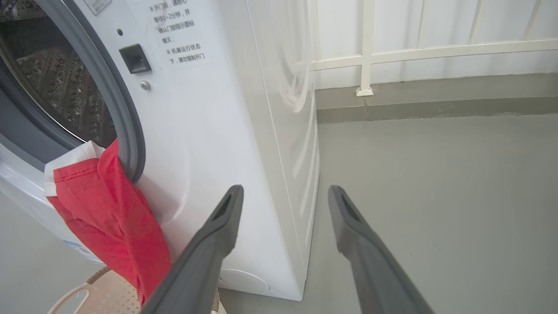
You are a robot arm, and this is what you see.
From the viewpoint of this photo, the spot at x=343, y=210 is 3 in away.
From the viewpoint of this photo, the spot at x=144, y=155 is 11 in away.
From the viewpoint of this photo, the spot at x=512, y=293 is 15 in away.
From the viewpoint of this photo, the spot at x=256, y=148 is 8 in away.
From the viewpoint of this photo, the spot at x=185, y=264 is 3 in away.
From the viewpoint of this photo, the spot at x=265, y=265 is 14 in away.
